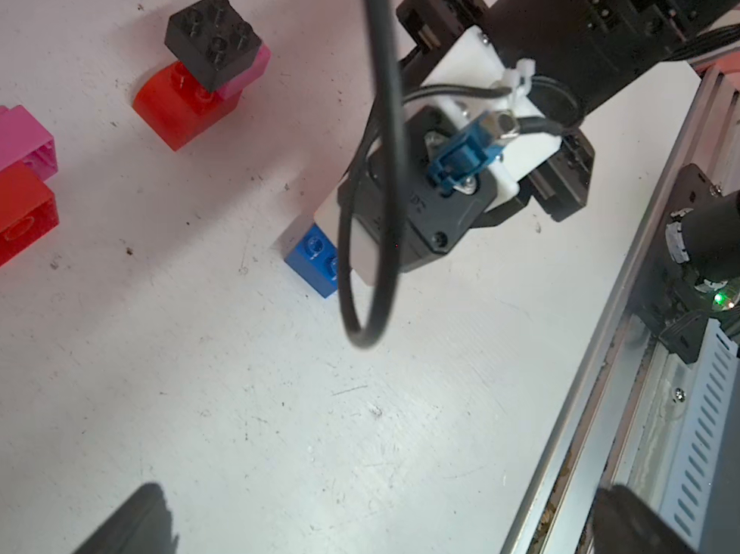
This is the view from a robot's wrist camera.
The gap between the jaw tips and the black brick is about 21.0 cm.
The metal rail lies ahead of the gripper tips, along the gripper axis, by 19.0 cm.
Relative to the gripper, the metal rail is on the right.
